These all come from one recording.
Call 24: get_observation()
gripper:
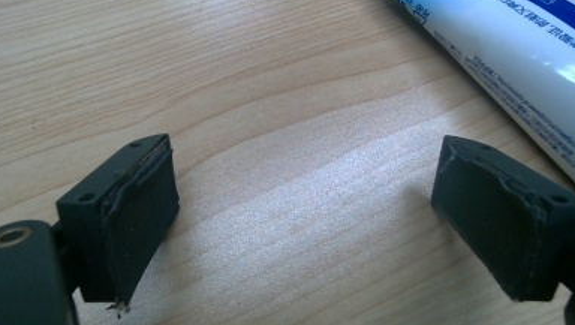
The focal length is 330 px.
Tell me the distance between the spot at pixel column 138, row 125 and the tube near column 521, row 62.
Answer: ~13.0 cm.
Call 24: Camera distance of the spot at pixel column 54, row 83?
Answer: ~12.1 cm.
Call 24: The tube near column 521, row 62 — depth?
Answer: ~10.3 cm.
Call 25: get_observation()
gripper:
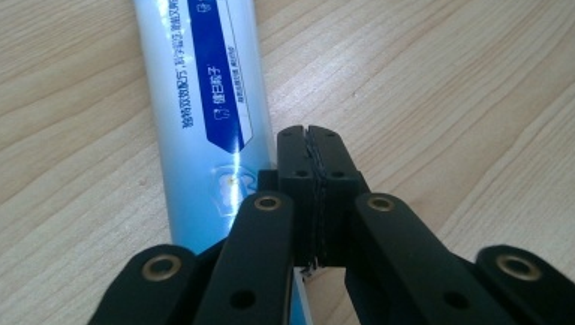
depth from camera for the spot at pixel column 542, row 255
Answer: ~13.9 cm.
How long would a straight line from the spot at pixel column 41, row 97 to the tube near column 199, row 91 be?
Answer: ~7.2 cm.
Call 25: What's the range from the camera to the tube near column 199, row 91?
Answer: ~11.0 cm.
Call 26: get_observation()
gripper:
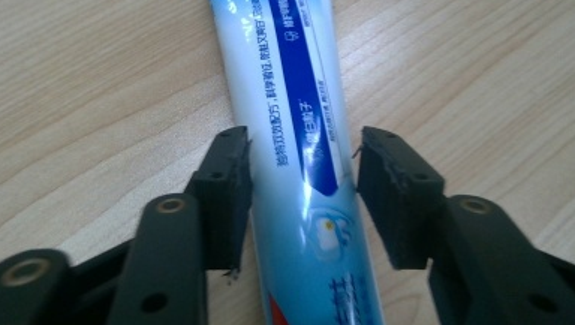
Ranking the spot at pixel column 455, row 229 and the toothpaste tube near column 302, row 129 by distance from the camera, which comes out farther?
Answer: The toothpaste tube near column 302, row 129.
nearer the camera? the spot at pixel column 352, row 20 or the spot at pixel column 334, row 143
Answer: The spot at pixel column 334, row 143.
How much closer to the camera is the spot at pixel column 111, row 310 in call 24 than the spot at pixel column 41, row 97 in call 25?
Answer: 3.8 cm.
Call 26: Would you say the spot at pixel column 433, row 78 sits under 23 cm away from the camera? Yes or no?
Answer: Yes.
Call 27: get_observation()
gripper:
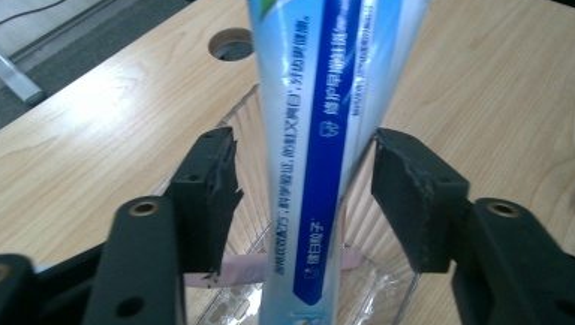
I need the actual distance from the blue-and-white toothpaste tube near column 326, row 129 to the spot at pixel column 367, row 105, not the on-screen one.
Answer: ~1.3 cm.
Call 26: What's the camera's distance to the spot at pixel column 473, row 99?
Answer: ~14.9 cm.
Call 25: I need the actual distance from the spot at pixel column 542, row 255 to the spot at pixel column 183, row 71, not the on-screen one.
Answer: ~16.4 cm.
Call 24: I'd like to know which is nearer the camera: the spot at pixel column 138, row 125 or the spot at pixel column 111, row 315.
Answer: The spot at pixel column 111, row 315.
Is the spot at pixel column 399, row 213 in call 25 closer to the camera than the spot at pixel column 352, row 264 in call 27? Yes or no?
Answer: Yes.
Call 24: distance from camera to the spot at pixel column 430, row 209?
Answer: ~10.5 cm.
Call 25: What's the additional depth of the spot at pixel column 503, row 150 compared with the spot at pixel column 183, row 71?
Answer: ~3.9 cm.
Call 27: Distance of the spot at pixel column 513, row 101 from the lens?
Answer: ~27.2 cm.
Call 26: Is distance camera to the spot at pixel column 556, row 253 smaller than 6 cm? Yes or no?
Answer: No.
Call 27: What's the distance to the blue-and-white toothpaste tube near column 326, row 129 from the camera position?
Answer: ~8.3 cm.
